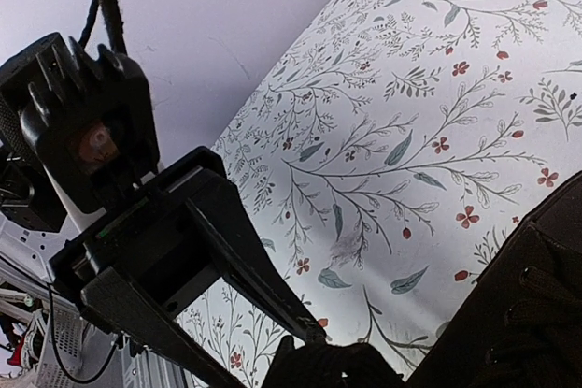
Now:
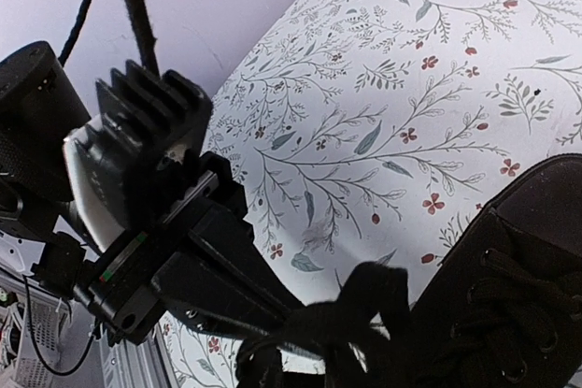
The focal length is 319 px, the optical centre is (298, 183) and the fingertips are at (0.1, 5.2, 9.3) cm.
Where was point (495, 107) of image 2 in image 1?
[530, 113]
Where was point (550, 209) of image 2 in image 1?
out of view
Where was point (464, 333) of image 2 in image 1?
[500, 360]
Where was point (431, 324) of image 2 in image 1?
[463, 349]
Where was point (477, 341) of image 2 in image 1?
[514, 369]
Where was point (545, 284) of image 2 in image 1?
out of view
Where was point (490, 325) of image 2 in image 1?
[529, 351]
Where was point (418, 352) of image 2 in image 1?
[448, 379]
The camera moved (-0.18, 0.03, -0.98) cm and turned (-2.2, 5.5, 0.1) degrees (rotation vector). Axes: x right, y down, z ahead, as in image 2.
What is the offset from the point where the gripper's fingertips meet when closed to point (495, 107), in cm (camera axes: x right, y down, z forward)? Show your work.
Match in image 1: (530, 113)
Lens distortion: too large to triangulate
Depth ≈ 18.9 cm
Right of the camera ≈ 13.8 cm
Down from the camera ≈ -5.3 cm
From the fingertips = (right, down, depth) − fingertips = (13.8, -5.3, 18.9) − (0.1, 5.2, 9.3) = (13.7, -10.5, 9.6) cm
Between the fingers? no
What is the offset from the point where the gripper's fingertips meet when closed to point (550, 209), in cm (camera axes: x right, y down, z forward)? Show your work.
Match in image 1: out of view, so can't triangulate
Depth ≈ 10.6 cm
Right of the camera ≈ 10.8 cm
Down from the camera ≈ 1.1 cm
From the fingertips = (right, down, depth) − fingertips = (10.8, 1.1, 10.6) − (0.1, 5.2, 9.3) = (10.7, -4.1, 1.3) cm
Between the fingers? no
